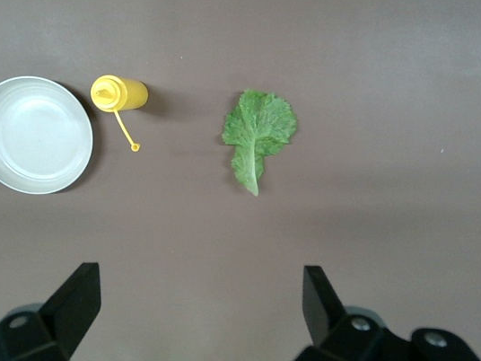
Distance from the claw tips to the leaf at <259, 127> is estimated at 16.9 in.
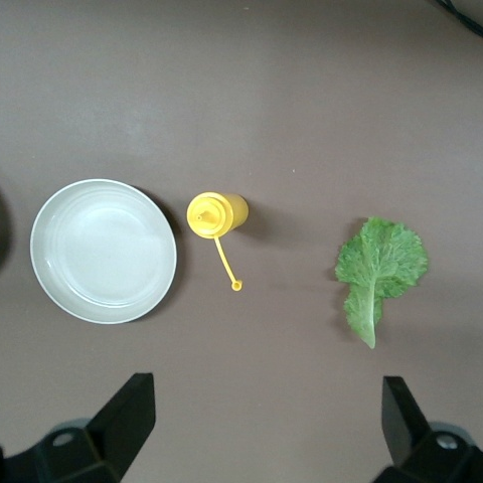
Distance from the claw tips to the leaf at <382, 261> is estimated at 15.2 in.
